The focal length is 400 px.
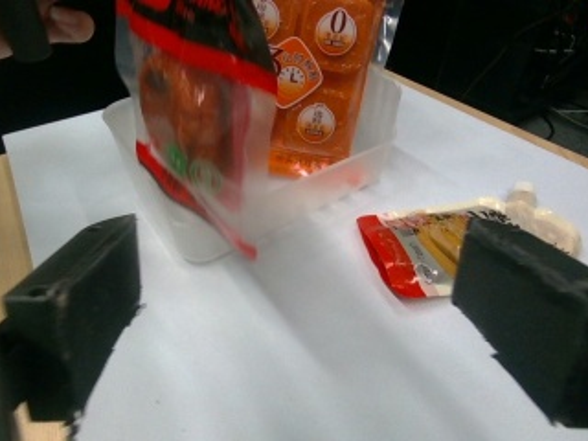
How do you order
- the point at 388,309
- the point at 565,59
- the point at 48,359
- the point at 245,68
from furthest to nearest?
the point at 565,59 > the point at 388,309 > the point at 245,68 > the point at 48,359

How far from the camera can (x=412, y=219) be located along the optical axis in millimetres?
343

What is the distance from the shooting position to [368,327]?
280mm

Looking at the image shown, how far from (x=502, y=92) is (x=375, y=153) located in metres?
1.386

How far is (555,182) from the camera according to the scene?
0.406 m

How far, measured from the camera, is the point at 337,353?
264 mm

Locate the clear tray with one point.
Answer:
(272,197)

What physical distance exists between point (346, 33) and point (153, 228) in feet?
0.792

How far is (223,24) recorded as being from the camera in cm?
12.7

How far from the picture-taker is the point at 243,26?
0.124m

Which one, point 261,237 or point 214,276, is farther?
point 261,237

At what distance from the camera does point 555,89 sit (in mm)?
1739

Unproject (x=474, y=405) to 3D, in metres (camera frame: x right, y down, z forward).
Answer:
(0.105, 0.108, 0.244)

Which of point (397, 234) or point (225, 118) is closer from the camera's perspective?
point (225, 118)

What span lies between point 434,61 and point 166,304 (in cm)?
150.1

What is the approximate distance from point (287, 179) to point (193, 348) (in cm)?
19.6

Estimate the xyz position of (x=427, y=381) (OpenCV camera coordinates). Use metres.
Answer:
(0.081, 0.099, 0.253)

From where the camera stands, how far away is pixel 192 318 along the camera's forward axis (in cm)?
28.1
